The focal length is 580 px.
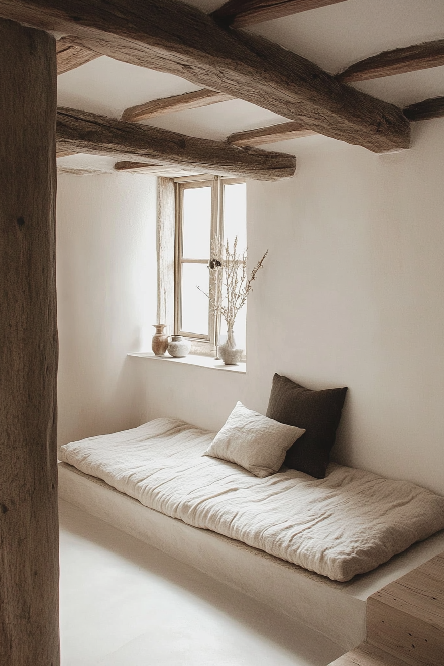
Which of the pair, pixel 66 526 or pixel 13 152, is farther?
pixel 66 526

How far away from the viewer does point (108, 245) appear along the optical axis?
16.1 feet

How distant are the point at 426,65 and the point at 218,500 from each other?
233cm

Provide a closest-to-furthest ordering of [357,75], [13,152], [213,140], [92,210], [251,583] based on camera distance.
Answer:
[13,152], [357,75], [251,583], [213,140], [92,210]

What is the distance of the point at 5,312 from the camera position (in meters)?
1.59

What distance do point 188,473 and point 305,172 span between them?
2.10 metres

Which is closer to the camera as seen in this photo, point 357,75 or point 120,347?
point 357,75

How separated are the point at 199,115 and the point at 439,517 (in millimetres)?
2461

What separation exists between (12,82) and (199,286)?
11.9 feet

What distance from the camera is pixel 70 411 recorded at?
4829 mm

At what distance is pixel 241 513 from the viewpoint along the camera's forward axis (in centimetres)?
308

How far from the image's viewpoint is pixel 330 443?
3621 mm

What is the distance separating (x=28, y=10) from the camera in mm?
1499

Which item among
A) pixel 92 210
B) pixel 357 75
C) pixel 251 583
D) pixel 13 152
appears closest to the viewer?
pixel 13 152

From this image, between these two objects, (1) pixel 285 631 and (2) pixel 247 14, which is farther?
(1) pixel 285 631

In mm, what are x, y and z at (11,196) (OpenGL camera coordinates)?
(-568, 367, -1578)

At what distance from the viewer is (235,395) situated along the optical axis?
4.38m

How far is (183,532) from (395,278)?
188cm

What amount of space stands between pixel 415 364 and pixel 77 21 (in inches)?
98.2

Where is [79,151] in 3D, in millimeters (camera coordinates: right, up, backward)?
(-763, 970, -3138)

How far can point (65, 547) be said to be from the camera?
3.48 meters

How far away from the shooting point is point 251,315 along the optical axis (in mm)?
4289

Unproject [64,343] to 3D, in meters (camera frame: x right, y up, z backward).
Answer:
(-1.28, -0.09, -4.74)
